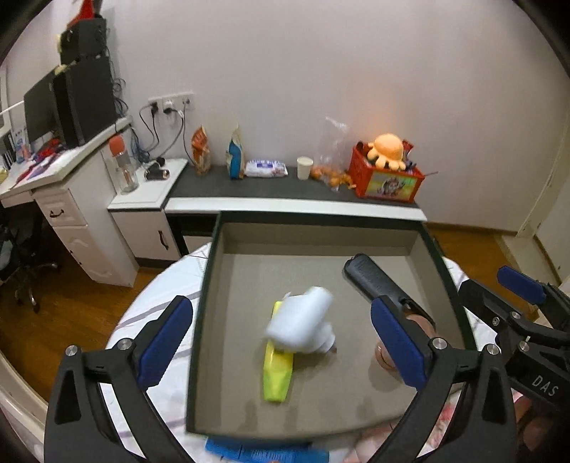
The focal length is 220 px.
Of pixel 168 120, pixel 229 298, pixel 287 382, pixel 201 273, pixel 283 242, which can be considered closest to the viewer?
pixel 287 382

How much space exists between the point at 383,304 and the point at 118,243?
1129 millimetres

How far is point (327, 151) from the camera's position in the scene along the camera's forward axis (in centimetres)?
93.5

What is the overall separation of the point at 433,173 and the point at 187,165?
1.432 m

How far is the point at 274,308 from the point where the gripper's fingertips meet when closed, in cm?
10.1

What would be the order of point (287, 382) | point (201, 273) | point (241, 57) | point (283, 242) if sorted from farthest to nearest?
point (241, 57) → point (283, 242) → point (201, 273) → point (287, 382)

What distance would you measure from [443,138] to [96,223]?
179.8 centimetres

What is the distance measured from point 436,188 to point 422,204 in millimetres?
157

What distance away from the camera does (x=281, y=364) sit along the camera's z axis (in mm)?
173

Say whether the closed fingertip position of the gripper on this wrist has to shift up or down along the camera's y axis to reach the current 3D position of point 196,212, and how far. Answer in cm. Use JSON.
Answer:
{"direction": "up", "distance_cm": 12.0}

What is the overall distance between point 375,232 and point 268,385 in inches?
9.05

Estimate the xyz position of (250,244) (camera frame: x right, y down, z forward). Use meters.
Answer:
(-0.038, 0.013, 0.282)

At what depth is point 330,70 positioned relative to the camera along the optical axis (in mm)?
737

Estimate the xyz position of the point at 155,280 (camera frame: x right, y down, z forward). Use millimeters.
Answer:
(-161, 60, 248)

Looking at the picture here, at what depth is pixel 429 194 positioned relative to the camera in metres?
1.204

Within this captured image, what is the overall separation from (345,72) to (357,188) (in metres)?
0.550

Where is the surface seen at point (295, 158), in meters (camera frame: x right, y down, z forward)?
(0.079, -0.379, 1.053)

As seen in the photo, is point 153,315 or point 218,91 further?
point 218,91

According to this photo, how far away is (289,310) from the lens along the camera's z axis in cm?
18.0

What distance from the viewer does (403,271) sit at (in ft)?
0.904

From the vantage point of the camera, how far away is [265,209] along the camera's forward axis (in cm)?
83.4

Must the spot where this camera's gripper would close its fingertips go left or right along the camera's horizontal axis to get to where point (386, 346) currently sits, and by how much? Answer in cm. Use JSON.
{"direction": "right", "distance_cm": 5.1}

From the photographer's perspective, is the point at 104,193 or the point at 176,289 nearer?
the point at 176,289

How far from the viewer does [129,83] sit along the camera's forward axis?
27.12 inches

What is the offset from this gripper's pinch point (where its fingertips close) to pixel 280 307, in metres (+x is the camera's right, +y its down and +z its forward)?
(0.001, 0.030, 0.058)

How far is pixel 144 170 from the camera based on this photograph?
36.91 inches

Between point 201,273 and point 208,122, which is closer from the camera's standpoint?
point 201,273
